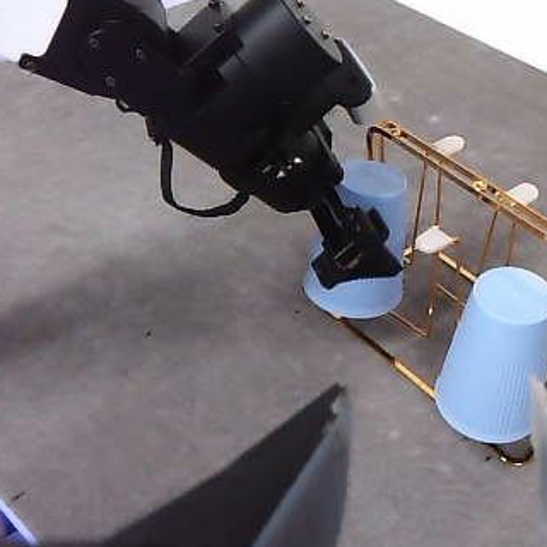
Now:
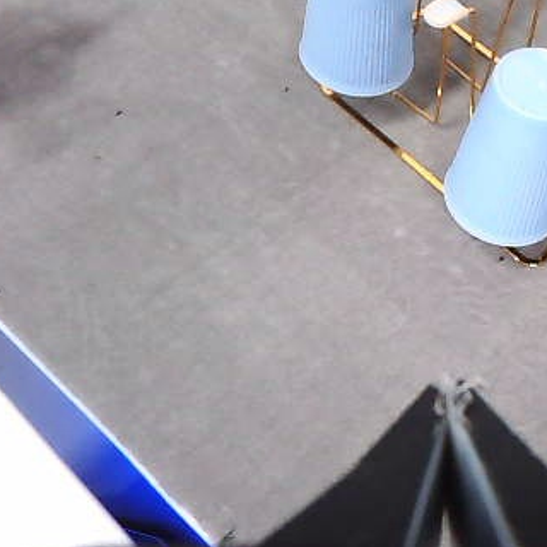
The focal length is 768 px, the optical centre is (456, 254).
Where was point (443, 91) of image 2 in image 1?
[434, 310]
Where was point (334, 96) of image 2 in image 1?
[340, 318]
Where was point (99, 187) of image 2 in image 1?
[124, 397]
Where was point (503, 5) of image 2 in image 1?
[484, 239]
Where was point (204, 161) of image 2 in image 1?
[219, 374]
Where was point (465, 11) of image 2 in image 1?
[450, 239]
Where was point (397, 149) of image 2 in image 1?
[393, 360]
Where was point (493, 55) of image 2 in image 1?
[475, 278]
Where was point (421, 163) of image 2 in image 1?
[414, 372]
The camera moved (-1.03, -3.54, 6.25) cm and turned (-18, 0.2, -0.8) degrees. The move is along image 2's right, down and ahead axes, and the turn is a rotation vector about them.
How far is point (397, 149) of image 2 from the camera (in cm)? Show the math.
Match in image 1: (393, 360)
Lens distortion: small
With the camera's turn undone = (393, 360) rotated by (18, -0.2, 0.8) degrees = (390, 116)
Parallax in y = 116 - 149 = -33 px
Pixels from centre = 116 - 254 = -138 px
Depth = (focal length * move down - pixels from centre * move ahead) / parallax = (768 * (-3.54) - (-138) * 6.25) / (-33) = (-2718.72 - (-862.5)) / (-33) = -1856.22 / (-33) = 56.2 cm
